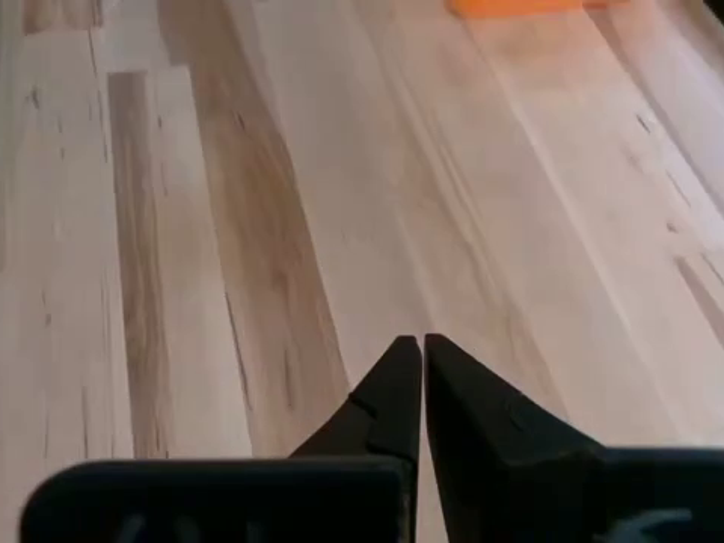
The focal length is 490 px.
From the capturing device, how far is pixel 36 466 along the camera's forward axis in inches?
7.44

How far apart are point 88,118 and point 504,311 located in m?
0.24

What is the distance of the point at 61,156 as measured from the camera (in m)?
0.25

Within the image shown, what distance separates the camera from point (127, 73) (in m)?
0.28

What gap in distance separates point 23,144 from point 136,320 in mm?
119

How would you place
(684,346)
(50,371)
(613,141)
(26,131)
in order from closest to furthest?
1. (50,371)
2. (684,346)
3. (26,131)
4. (613,141)

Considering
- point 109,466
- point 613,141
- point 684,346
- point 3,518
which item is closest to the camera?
point 109,466

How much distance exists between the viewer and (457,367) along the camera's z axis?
3.36 inches

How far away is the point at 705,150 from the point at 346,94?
0.21 meters

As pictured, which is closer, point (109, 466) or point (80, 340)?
point (109, 466)

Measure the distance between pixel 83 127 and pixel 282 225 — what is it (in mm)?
121

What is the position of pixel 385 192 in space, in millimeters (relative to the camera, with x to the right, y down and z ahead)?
(12, -41, 255)

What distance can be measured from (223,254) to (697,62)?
1.072 feet

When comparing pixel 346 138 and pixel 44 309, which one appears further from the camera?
pixel 346 138

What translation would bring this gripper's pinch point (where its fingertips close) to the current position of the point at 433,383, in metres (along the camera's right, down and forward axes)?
(-0.001, 0.000, -0.026)

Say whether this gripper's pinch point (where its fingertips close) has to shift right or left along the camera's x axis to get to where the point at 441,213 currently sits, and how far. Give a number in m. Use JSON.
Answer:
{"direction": "right", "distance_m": 0.028}

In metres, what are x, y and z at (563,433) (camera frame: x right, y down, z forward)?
(0.026, 0.021, 0.062)

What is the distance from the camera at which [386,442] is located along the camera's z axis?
61mm

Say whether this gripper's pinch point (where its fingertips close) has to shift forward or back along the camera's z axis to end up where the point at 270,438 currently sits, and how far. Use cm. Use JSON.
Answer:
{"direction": "forward", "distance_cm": 9.0}

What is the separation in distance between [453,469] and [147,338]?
17.4 centimetres

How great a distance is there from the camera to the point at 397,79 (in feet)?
0.95

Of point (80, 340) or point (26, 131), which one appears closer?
point (80, 340)

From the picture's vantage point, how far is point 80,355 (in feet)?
0.68

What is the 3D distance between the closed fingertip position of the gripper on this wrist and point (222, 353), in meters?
0.13

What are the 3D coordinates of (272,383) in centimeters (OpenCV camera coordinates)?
(-3.8, 4.8, 20.8)

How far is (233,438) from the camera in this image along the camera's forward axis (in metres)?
0.20

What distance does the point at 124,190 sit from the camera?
244 mm
